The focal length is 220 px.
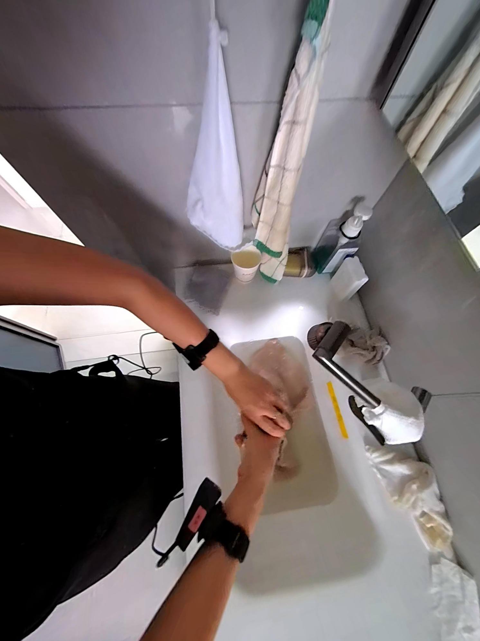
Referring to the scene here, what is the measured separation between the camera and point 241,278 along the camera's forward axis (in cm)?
55.6

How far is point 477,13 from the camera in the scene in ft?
0.813

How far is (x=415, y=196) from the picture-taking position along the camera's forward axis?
0.458 m

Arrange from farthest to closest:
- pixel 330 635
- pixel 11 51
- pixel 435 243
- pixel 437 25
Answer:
pixel 435 243
pixel 330 635
pixel 437 25
pixel 11 51

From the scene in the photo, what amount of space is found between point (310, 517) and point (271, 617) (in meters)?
0.174

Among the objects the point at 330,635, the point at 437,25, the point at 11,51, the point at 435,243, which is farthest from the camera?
the point at 435,243

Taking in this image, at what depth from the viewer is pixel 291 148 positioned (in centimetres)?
29.3

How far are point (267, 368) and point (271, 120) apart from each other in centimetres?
51.4

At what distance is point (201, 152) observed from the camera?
0.308m

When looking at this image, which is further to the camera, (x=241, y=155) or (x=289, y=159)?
(x=241, y=155)

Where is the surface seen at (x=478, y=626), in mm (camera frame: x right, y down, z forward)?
(376, 482, 350)

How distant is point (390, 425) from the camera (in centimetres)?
34.4

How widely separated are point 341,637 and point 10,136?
3.043 feet

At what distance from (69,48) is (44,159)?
0.670 ft

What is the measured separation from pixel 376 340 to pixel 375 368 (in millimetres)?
66

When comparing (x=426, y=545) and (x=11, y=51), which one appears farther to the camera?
(x=426, y=545)

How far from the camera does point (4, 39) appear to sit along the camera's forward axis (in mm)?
196

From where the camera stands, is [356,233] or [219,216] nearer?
[219,216]

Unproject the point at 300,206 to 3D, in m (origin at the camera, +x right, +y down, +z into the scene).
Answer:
(0.130, -0.243, 0.475)

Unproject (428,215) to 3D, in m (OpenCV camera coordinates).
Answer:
(0.411, -0.230, 0.485)

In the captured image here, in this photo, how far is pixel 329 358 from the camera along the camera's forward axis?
12.98 inches

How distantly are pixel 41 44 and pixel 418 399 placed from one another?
61.6 centimetres

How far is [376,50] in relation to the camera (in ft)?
0.869
